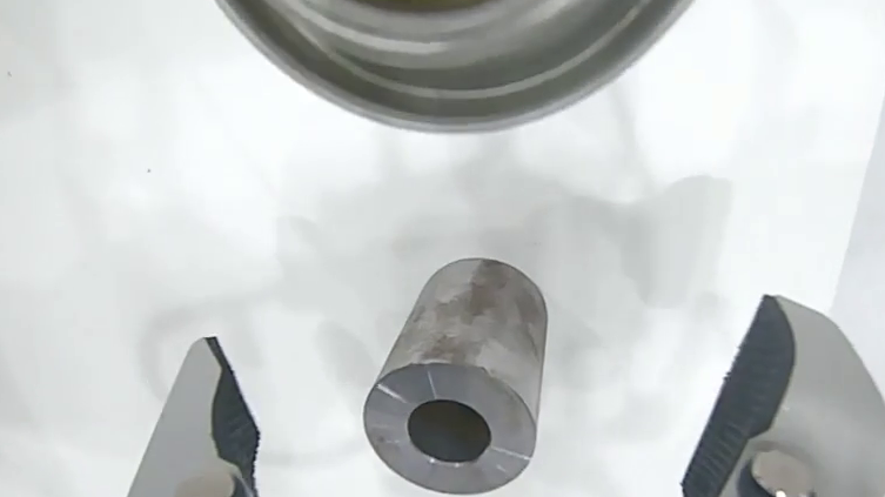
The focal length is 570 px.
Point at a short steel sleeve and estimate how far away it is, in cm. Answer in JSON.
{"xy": [476, 376], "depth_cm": 11.5}
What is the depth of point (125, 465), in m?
0.233
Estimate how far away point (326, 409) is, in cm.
19.7
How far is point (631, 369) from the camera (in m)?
0.168
